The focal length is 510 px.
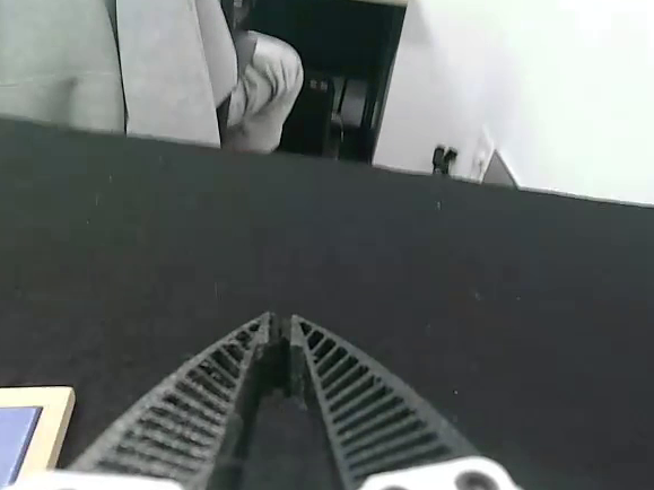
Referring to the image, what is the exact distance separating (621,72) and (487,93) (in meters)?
0.677

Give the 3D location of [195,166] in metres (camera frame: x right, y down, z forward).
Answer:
(-0.102, -0.061, 0.395)

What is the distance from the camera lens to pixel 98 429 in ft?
0.741

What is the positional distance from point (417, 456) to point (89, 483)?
5.0 cm

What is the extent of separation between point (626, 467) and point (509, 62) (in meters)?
1.564

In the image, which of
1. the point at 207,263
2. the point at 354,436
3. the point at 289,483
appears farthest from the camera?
the point at 207,263

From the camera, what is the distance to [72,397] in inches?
9.16

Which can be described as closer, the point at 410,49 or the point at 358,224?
the point at 358,224

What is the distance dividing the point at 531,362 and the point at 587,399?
31mm

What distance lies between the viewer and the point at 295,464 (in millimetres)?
222

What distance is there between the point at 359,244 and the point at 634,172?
91.4 cm

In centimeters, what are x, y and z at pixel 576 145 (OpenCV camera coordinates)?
(59.3, -23.8, 123.6)

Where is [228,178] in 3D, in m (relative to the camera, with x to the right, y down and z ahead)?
(-0.075, -0.050, 0.387)

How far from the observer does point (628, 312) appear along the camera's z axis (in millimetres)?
317

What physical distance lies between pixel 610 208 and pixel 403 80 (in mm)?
1692

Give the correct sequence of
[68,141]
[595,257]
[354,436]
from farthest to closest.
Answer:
[68,141], [595,257], [354,436]

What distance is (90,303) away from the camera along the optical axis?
281mm

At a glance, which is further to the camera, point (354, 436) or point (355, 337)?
point (355, 337)

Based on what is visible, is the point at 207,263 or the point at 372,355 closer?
the point at 372,355

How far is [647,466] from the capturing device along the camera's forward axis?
0.782ft

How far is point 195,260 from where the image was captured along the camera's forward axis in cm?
31.5

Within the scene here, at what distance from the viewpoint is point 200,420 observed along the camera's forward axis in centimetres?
9.0

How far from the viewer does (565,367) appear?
0.279 meters
